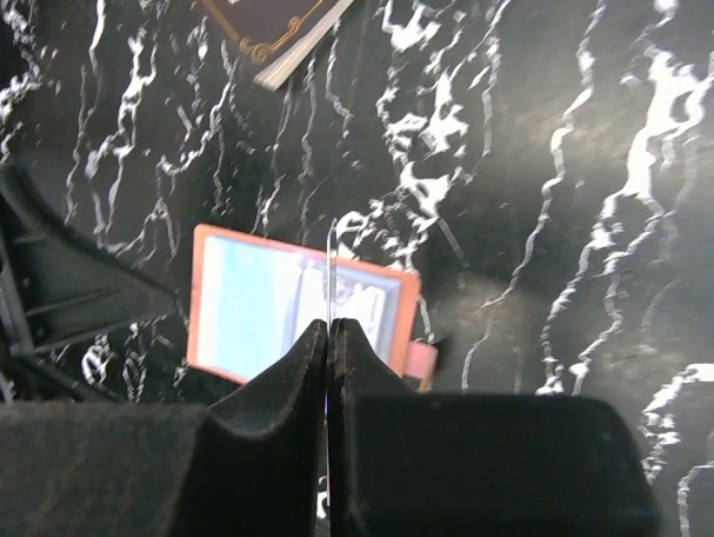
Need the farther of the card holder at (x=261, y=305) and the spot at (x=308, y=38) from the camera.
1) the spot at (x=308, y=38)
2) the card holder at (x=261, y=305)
2)
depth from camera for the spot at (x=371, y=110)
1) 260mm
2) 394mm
1)
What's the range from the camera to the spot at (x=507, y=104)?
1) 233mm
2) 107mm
1)
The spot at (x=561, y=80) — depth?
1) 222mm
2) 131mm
1)
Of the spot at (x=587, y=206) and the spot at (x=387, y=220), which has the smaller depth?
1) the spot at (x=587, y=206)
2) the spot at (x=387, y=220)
1)
